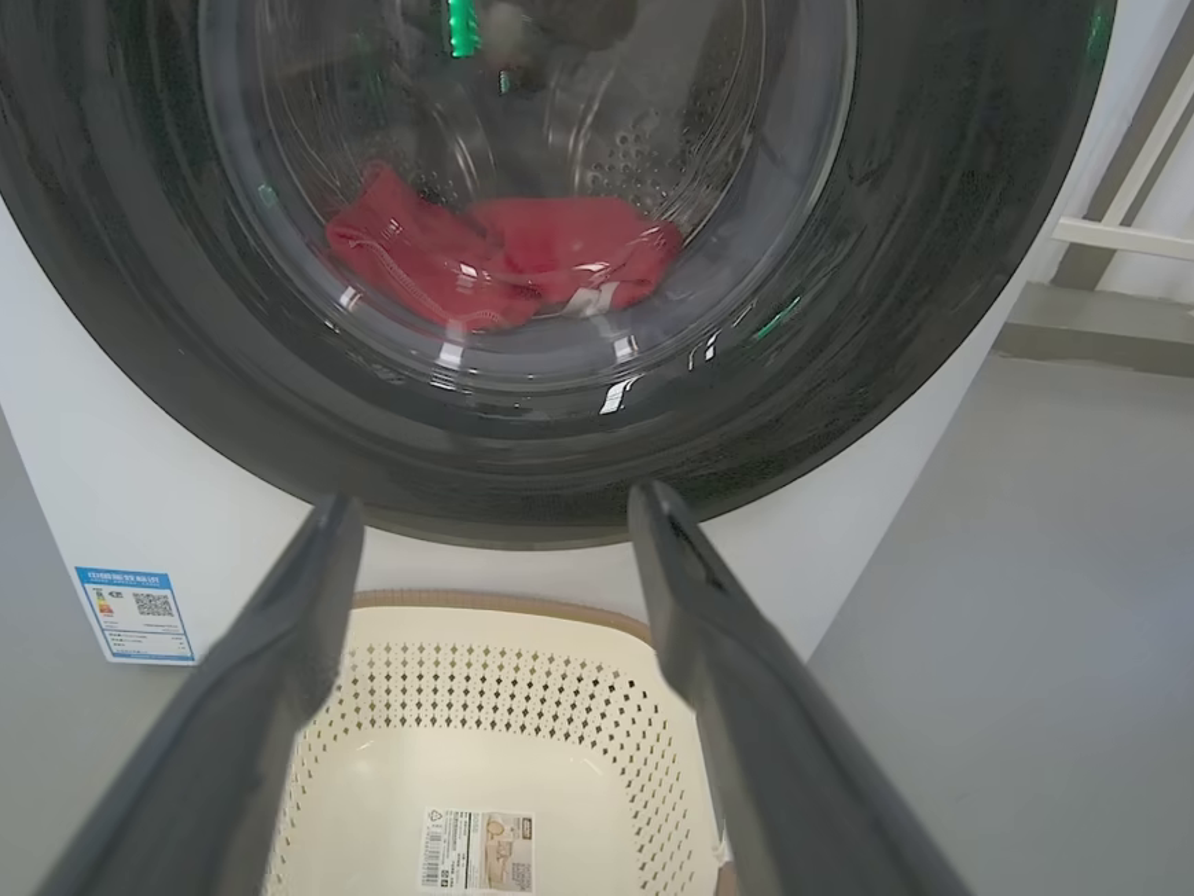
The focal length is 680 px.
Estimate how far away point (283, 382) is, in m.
0.350
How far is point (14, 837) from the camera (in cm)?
43.3
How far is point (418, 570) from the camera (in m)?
0.471
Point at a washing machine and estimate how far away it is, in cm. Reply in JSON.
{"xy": [477, 213], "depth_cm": 44.0}
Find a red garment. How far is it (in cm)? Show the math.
Position in the image: (500, 261)
Edge pixels: (490, 327), (509, 199)
Apparent span = √((509 − 490)² + (327 − 199)²) = 129 px
True span ≈ 8.6 cm
Depth = focal length × true span ÷ apparent span = 680 × 8.6 ÷ 129 = 45.3 cm
